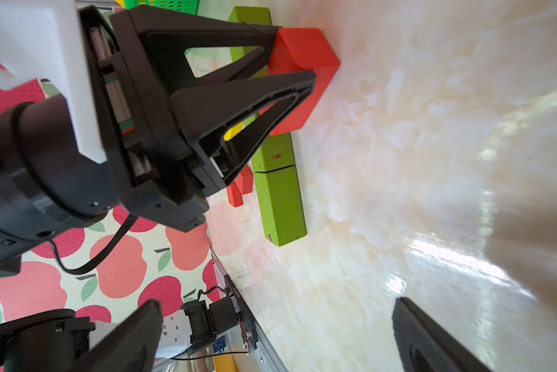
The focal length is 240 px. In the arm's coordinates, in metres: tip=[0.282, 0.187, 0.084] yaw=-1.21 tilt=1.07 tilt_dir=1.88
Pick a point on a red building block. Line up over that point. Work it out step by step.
Red building block: pixel (305, 54)
Spot straight below the gripper: (405, 247)
Gap right in the image ≈ -0.065 m
Gap up in the image ≈ 0.089 m
Image right, in the arm's axes = (cos(yaw), sin(yaw)) = (cos(-1.21), sin(-1.21)) = (0.353, -0.936)
Image up, in the arm's axes = (-sin(yaw), cos(yaw)) = (0.936, 0.353)
Move = gap right * image right + gap up * image up = -0.065 * (0.353, -0.936) + 0.089 * (0.936, 0.353) = (0.060, 0.092) m
Goal = tip + move = (0.282, 0.187) + (0.060, 0.092) = (0.342, 0.279) m
Distance to move = sqrt(0.060^2 + 0.092^2) = 0.110 m
Lined up before moving (within 0.02 m)? 0.110 >= 0.02, so no
